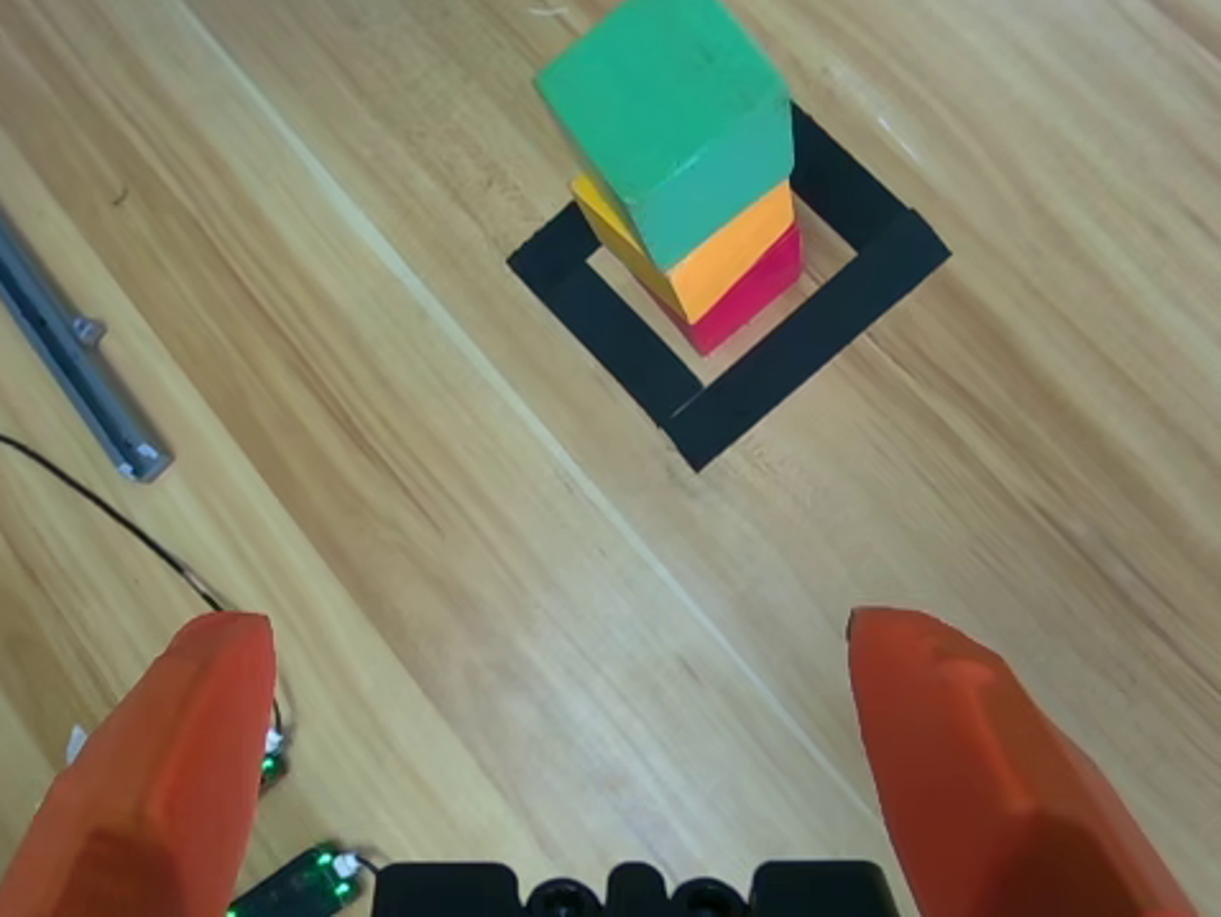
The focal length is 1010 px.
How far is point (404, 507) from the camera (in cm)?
35.5
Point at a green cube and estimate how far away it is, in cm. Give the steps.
Pixel: (667, 98)
Opposite edges: (604, 21), (746, 205)
Size in pixels = sqrt((746 - 604)^2 + (205 - 21)^2) = 232 px
Actual size ≈ 5.3 cm
Distance = focal length * actual size / size in pixels = 1010 * 5.3 / 232 = 23.1 cm
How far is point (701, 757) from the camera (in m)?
0.321
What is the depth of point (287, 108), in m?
0.378
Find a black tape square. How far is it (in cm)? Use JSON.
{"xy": [895, 243], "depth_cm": 31.2}
